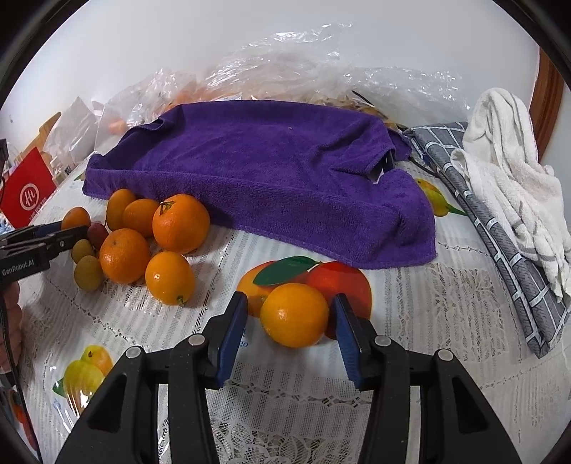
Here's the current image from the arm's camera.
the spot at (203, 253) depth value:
147mm
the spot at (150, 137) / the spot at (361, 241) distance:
313mm
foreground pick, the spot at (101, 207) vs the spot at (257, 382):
the spot at (257, 382)
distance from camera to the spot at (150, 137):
247mm
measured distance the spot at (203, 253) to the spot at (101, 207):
169mm
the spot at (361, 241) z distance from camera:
133mm
